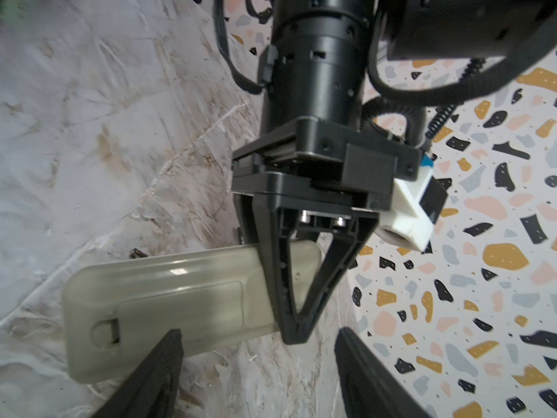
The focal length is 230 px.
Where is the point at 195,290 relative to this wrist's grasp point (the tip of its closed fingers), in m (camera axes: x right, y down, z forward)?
(-0.031, -0.014, 0.014)

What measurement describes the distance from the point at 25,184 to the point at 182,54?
1.021 ft

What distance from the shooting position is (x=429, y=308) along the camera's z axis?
0.601 meters

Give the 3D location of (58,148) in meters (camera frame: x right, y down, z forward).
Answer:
(-0.222, -0.057, 0.218)

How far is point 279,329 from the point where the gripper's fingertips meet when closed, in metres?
0.041

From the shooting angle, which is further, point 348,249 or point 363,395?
point 348,249

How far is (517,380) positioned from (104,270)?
0.737 m

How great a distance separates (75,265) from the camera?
8.15 inches

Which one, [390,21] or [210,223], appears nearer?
[390,21]

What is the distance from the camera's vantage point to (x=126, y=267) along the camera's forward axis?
0.328 feet

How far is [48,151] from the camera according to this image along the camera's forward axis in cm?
21.2

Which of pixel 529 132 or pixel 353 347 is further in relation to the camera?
pixel 529 132

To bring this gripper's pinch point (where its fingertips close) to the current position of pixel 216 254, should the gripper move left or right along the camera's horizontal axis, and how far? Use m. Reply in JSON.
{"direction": "left", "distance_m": 0.023}

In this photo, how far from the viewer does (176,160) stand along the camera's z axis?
1.071 ft

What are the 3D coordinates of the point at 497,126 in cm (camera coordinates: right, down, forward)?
(49.3, -17.4, 57.4)

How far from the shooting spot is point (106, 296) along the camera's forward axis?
9.3 centimetres

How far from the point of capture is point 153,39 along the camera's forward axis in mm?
351

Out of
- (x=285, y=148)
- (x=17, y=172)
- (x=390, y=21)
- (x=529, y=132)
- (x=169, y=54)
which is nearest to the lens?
(x=285, y=148)

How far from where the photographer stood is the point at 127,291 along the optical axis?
0.317 ft

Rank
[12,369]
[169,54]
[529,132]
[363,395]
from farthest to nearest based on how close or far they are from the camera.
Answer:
[529,132]
[169,54]
[12,369]
[363,395]

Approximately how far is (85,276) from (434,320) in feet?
2.319

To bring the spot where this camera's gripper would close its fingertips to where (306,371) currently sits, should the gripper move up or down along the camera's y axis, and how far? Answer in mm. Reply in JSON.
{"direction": "down", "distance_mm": 226}

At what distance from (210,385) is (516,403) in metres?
0.605

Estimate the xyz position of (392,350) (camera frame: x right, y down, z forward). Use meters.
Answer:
(0.289, 0.339, 0.631)

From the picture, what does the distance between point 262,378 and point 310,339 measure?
5.73 inches

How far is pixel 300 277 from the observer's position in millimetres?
133

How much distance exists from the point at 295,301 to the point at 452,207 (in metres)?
0.623
